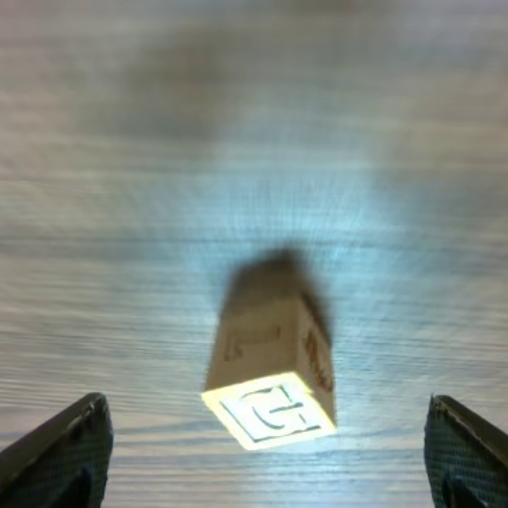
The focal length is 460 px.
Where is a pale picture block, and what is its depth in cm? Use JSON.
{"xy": [267, 395], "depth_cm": 12.4}
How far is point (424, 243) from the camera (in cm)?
12.8
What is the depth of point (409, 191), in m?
0.12
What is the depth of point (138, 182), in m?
0.12
